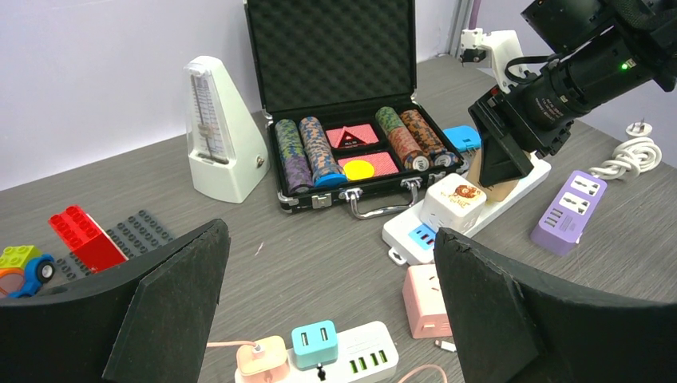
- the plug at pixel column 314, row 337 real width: 4 centimeters
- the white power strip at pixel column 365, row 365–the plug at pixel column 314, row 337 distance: 7 centimeters
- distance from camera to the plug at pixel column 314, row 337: 31 centimeters
